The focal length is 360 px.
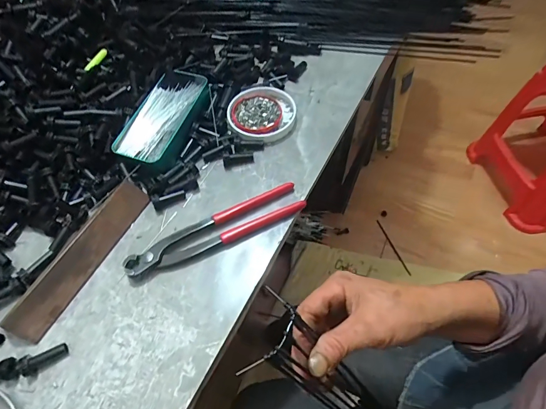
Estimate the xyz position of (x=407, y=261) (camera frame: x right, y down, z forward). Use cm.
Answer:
(46.0, 19.5, 124.1)

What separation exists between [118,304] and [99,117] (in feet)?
0.773

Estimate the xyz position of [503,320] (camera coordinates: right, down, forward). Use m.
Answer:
(0.196, 0.099, 0.310)

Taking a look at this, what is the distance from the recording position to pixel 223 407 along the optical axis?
3.579ft

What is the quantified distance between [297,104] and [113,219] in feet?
0.919

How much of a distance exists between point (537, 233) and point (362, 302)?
4.531ft

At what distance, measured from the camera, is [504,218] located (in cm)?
139.2

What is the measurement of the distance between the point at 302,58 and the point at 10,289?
1.587 feet

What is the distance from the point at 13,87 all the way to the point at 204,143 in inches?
9.84

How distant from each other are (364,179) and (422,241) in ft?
1.213

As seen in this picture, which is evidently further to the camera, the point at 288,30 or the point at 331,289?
the point at 288,30

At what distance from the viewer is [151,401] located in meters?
0.317

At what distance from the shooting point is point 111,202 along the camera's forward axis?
1.307 ft

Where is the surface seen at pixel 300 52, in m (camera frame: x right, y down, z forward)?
(0.043, -0.238, 0.570)

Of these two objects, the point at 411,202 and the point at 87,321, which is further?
the point at 411,202

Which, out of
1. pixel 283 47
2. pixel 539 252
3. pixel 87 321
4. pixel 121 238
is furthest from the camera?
pixel 539 252

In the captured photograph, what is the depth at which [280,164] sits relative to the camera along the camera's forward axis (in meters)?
0.448

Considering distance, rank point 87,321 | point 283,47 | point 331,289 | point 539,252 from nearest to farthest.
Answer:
point 331,289 < point 87,321 < point 283,47 < point 539,252

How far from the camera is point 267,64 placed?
1.797ft

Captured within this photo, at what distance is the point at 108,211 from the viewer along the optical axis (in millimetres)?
397

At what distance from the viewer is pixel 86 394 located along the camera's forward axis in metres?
0.322

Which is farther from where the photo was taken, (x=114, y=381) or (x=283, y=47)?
(x=283, y=47)

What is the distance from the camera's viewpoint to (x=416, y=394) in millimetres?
479
